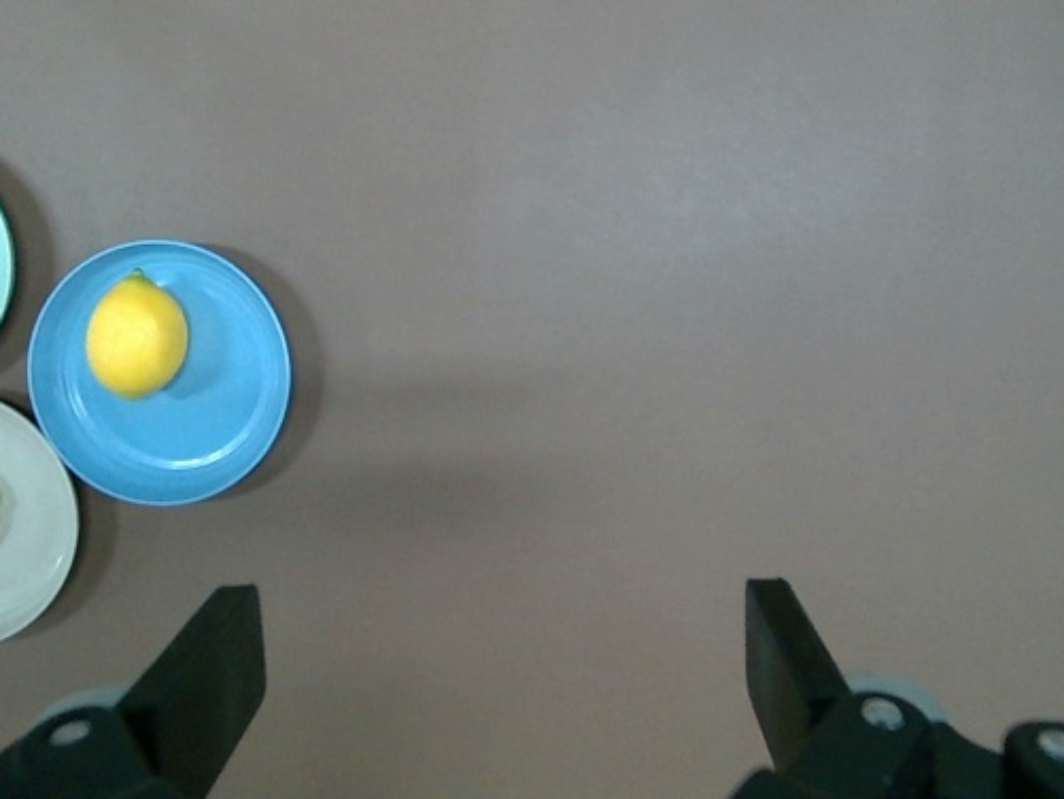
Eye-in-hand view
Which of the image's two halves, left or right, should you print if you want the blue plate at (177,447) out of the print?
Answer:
right
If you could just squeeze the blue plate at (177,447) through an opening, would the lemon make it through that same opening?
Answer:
yes
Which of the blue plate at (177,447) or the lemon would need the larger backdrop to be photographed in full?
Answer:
the blue plate
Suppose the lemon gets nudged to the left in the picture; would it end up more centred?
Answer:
no
